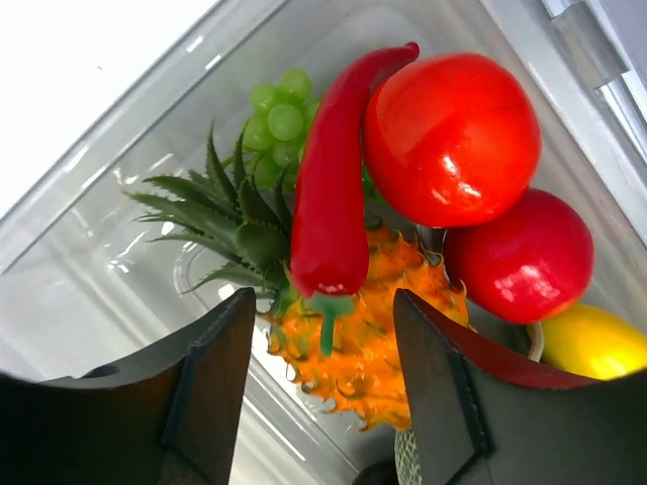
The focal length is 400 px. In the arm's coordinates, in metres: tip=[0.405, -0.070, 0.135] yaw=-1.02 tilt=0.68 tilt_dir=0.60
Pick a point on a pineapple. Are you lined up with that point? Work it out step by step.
Pineapple: pixel (223, 214)
Spot straight below the gripper: (323, 295)
Offset right in the picture: about -0.053 m
Offset up in the picture: about 0.027 m
Picture right, in the arm's axes = (cos(yaw), sin(yaw)) = (cos(-1.02), sin(-1.02)) = (0.523, -0.852)
Picture up, in the arm's axes = (-sin(yaw), cos(yaw)) = (0.852, 0.523)
Move = offset right * picture right + offset up * picture up = -0.053 * (0.523, -0.852) + 0.027 * (0.852, 0.523) = (-0.005, 0.059) m
New position = tip + move = (0.405, -0.070) + (-0.005, 0.059) = (0.400, -0.011) m
Distance to move = sqrt((-0.005)^2 + 0.059^2) = 0.059 m
Lined up (within 0.02 m)? 0.059 >= 0.02, so no
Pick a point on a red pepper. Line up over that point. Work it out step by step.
Red pepper: pixel (329, 258)
Spot straight below the gripper: (323, 295)
Offset right in the picture: about 0.003 m
Offset up in the picture: about 0.014 m
Picture right, in the arm's axes = (cos(yaw), sin(yaw)) = (cos(-1.02), sin(-1.02)) = (0.523, -0.852)
Picture up, in the arm's axes = (-sin(yaw), cos(yaw)) = (0.852, 0.523)
Move = offset right * picture right + offset up * picture up = 0.003 * (0.523, -0.852) + 0.014 * (0.852, 0.523) = (0.013, 0.005) m
New position = tip + move = (0.405, -0.070) + (0.013, 0.005) = (0.418, -0.065) m
Distance to move = sqrt(0.013^2 + 0.005^2) = 0.014 m
Lined up already (within 0.02 m)? 0.014 < 0.02, so yes
